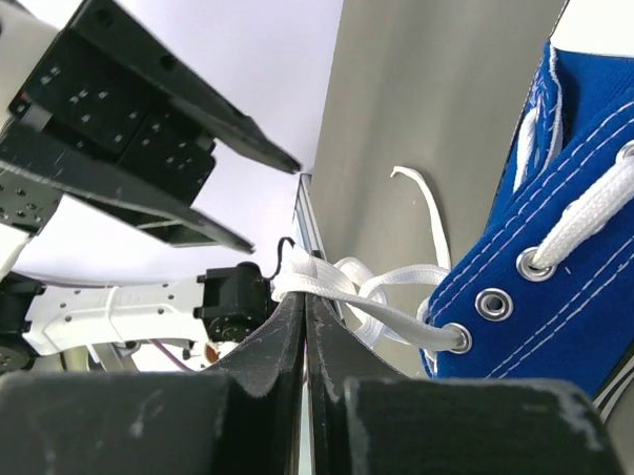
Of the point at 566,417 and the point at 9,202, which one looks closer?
the point at 566,417

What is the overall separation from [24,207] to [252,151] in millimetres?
210

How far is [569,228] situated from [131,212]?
202mm

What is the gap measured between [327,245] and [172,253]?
14.63 inches

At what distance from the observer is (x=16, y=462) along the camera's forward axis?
29mm

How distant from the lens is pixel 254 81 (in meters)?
0.651

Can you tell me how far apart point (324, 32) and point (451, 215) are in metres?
0.478

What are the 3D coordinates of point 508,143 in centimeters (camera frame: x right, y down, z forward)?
(9.6, -4.7, 20.6)

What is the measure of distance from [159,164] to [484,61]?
0.190 meters

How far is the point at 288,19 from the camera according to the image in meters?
0.605

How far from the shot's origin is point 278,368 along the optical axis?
0.251 ft

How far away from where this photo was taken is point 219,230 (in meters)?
0.192

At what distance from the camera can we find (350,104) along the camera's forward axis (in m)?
0.484

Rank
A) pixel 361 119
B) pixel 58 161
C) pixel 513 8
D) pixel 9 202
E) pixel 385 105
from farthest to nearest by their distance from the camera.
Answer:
pixel 361 119
pixel 385 105
pixel 9 202
pixel 513 8
pixel 58 161

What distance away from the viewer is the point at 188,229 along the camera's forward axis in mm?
219

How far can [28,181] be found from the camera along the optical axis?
283 mm

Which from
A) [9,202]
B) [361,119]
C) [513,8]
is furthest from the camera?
[361,119]

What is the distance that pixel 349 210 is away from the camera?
464mm

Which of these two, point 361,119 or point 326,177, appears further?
point 326,177

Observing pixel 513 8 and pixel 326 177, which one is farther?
pixel 326 177

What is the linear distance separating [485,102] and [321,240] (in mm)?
377

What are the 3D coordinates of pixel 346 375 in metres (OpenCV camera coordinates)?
(0.005, 0.024, 0.073)

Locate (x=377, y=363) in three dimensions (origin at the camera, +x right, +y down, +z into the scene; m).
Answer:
(0.012, 0.025, 0.081)
